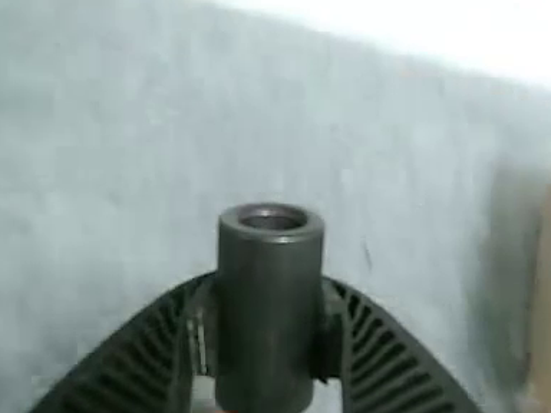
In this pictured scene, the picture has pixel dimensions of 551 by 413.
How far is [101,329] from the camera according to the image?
25.5 cm

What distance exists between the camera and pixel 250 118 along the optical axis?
1.217 ft

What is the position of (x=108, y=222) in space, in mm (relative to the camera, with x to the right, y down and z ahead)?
(-76, 7, 299)

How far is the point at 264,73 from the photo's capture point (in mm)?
409

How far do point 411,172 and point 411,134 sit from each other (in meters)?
0.037

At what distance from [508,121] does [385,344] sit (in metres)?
0.315

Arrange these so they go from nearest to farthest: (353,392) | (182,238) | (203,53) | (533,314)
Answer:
(353,392)
(533,314)
(182,238)
(203,53)

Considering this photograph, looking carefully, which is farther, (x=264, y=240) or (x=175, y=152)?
(x=175, y=152)

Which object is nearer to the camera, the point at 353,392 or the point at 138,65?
the point at 353,392

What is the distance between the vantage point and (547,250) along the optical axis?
0.900 ft

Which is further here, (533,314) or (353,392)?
(533,314)

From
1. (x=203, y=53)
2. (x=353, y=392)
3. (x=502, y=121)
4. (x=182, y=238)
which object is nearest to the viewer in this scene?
(x=353, y=392)

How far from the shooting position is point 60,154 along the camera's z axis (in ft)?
1.098

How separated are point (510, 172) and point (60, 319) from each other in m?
0.237

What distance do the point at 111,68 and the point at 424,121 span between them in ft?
0.640

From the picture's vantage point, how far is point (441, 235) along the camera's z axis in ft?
1.008

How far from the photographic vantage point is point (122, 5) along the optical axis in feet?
1.542

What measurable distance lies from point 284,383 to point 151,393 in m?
0.031

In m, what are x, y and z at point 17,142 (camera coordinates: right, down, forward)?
(-0.133, -0.033, 0.340)

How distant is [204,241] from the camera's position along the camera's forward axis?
0.294m

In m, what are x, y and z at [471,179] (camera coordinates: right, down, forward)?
(0.104, -0.014, 0.341)

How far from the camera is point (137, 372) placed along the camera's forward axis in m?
0.095

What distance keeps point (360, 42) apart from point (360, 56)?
0.021 m
